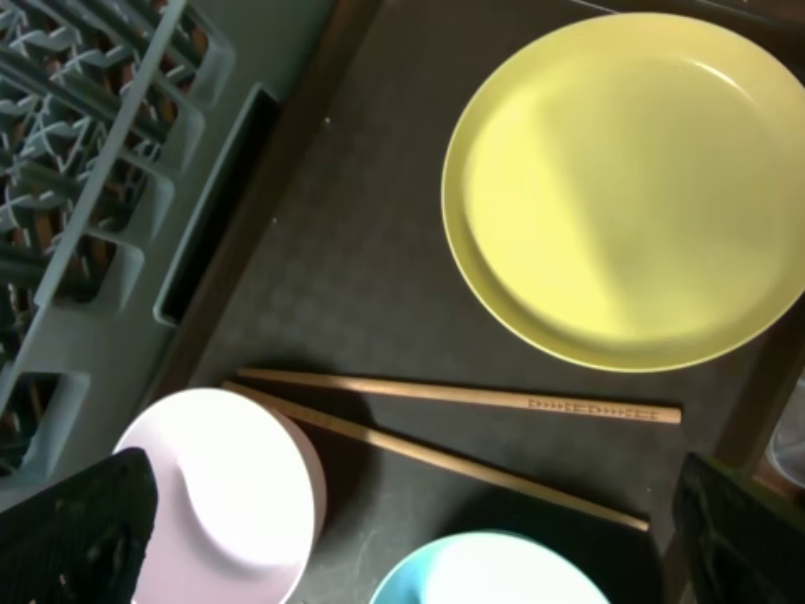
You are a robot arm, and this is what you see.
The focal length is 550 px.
Please find the distance between the round yellow plate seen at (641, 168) and the gripper's fingertips. -> 10.0 inches.
9 inches forward along the gripper axis — would that still leave it short of the wooden chopstick seen at (470, 467)? -> No.
Is the gripper going to be short of the blue bowl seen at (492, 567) even after moving 7.4 inches in the direction it points? -> No.
Looking at the gripper, is the blue bowl off to its left or its right? -> Right.
To point my fingers straight at the blue bowl, up or down in my image? -> Down.
My fingers vs the wooden chopstick seen at (470, 467): how far apart, left to right? -> Right: 1.3 inches.
